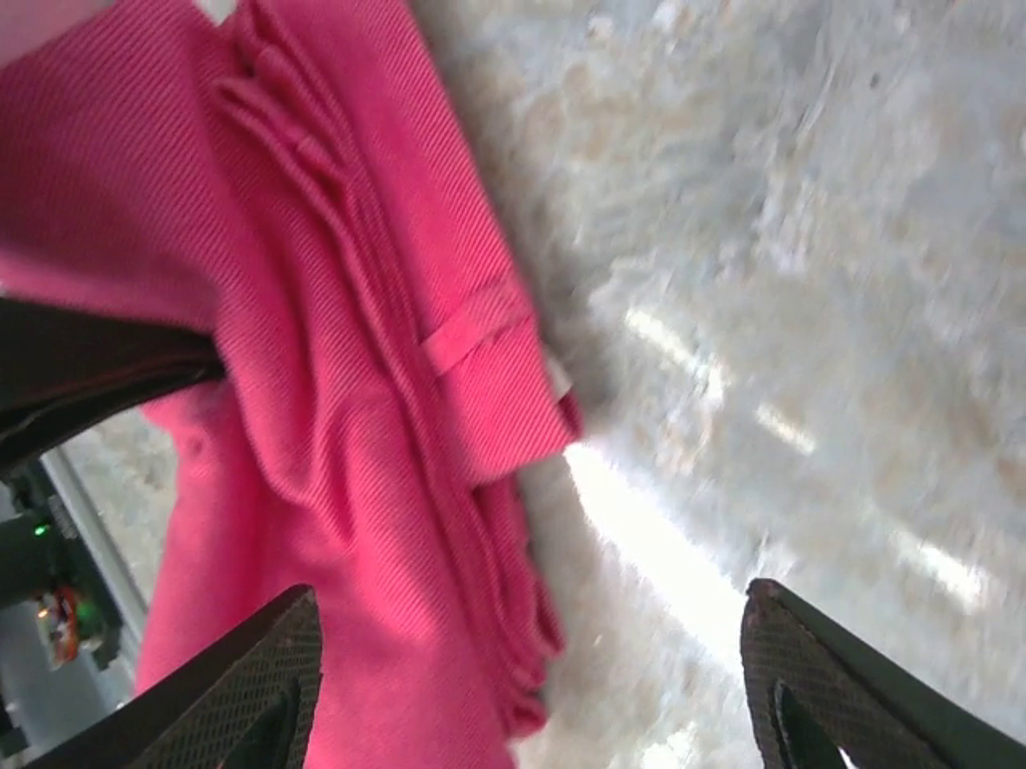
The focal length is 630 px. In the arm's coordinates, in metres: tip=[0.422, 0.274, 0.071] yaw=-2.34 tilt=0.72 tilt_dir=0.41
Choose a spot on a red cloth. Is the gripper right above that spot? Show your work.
Red cloth: pixel (258, 183)
Where the gripper would land: (704, 497)
Error right in the picture ≈ -0.103 m
Error up in the picture ≈ 0.073 m
Picture right, in the arm's axes = (cos(yaw), sin(yaw)) = (cos(-2.34), sin(-2.34)) = (-0.696, -0.718)
Picture up, in the arm's axes = (-sin(yaw), cos(yaw)) = (0.718, -0.696)
Move = error right × picture right + error up × picture up = -0.103 × (-0.696, -0.718) + 0.073 × (0.718, -0.696) = (0.124, 0.023) m
Goal = tip + move = (0.422, 0.274) + (0.124, 0.023) = (0.546, 0.297) m
Distance to move = √(0.124² + 0.023²) = 0.126 m
Lined up (within 0.02 m)? 0.126 ≥ 0.02, so no
